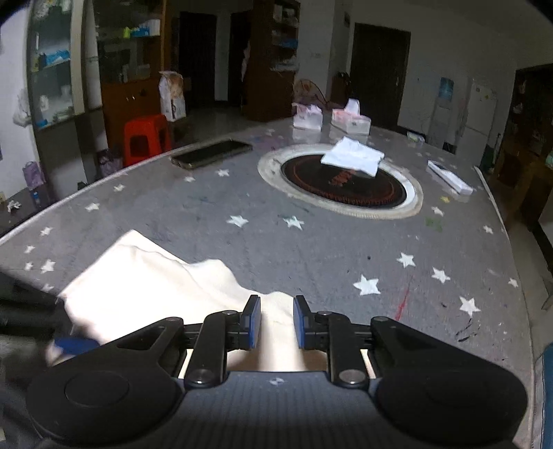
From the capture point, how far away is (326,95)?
3658 millimetres

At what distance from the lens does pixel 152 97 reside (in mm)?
1813

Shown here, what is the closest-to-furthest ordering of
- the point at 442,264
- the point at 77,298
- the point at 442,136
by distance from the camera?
the point at 77,298, the point at 442,264, the point at 442,136

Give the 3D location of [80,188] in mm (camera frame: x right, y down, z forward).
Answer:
(-1461, -375, 1469)

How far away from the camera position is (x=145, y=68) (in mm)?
1728

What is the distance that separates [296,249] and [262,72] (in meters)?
3.79

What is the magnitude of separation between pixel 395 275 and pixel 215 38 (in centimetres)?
529.7

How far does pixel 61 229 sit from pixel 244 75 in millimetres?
3987

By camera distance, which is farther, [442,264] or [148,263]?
[442,264]

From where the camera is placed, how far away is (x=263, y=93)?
11.035 ft

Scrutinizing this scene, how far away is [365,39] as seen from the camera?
3.37 meters

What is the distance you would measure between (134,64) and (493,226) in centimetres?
265.2

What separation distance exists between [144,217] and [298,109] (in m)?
0.61

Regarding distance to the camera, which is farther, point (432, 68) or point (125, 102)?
point (432, 68)

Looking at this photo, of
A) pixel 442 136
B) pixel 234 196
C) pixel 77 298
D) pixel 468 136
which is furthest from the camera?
pixel 442 136

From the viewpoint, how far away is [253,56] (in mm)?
3062

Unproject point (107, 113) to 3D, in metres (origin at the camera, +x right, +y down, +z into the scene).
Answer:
(-1.323, -0.983, 1.504)

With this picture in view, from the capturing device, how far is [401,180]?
467 millimetres

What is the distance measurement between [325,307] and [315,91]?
165.83 inches

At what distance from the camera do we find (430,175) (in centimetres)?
51.7

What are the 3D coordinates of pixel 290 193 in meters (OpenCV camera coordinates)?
(0.020, -0.067, 0.374)

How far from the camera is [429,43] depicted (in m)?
2.82
